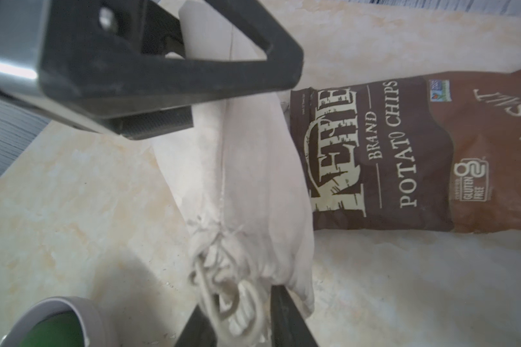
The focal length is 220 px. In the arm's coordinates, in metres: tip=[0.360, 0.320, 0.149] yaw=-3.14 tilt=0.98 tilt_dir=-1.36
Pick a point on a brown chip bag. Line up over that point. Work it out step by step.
Brown chip bag: pixel (406, 147)
Going straight down, the gripper lands at: (284, 289)
Offset right in the picture ~ 0.117 m
Offset up in the picture ~ 0.103 m
Picture right, in the arm's axes = (cos(yaw), sin(yaw)) = (cos(-3.14), sin(-3.14)) = (-1.000, -0.002)
Picture up, in the arm's axes = (-sin(yaw), cos(yaw)) = (0.002, -1.000)
Move = offset right * picture right + offset up * picture up = 0.117 * (-1.000, -0.002) + 0.103 * (0.002, -1.000) = (-0.117, -0.103) m
New position = tip + move = (0.360, 0.320) + (-0.117, -0.103) = (0.243, 0.217) m
Length of the move = sqrt((-0.117)**2 + (-0.103)**2) = 0.156 m
Lined up to begin with (within 0.02 m)? 0.156 >= 0.02, so no
